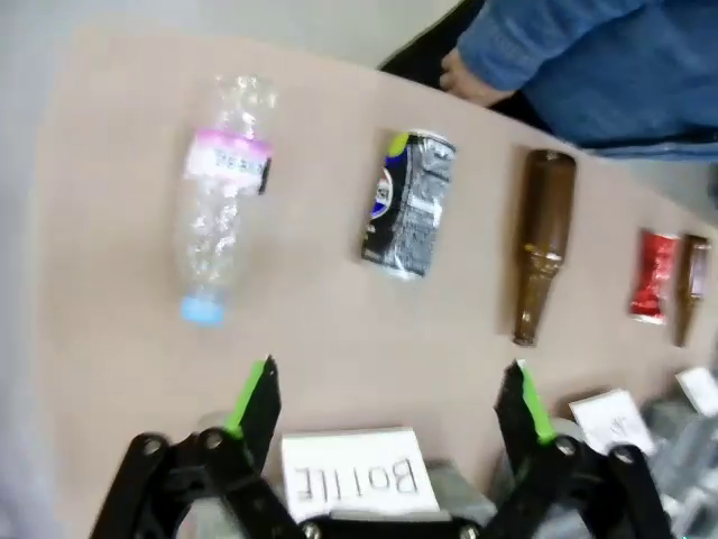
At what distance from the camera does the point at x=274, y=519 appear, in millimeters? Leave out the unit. 76
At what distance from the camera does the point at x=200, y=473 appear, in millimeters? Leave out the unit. 93
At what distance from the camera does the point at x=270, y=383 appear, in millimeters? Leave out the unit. 142
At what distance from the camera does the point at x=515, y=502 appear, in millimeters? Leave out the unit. 78
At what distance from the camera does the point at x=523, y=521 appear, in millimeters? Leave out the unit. 72
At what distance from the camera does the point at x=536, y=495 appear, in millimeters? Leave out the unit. 79
